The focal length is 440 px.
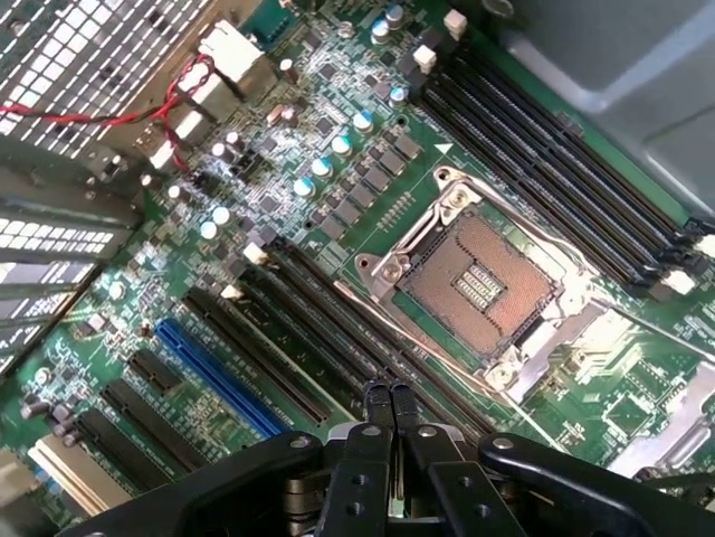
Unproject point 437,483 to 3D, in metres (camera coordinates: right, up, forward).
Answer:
(0.016, -0.040, 0.084)

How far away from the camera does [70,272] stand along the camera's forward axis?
0.663ft

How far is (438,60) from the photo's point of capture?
0.193m

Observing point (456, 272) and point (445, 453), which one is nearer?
point (445, 453)

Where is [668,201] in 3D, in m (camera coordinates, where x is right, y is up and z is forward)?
(0.143, 0.033, 0.199)

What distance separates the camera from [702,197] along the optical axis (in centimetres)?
19.0

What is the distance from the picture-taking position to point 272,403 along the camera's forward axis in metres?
0.214

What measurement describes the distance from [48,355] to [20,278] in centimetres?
6.3

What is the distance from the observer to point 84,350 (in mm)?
220

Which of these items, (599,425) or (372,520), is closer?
(372,520)

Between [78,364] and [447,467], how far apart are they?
0.205 m

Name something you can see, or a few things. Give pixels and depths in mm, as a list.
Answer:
- empty processor socket (480, 285): 205 mm

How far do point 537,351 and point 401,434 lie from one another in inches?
4.14

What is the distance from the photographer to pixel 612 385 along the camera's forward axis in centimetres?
20.3

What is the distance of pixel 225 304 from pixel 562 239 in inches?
6.42

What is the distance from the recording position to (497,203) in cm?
20.1

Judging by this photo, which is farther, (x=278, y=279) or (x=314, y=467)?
(x=278, y=279)

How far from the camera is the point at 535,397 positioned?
205mm
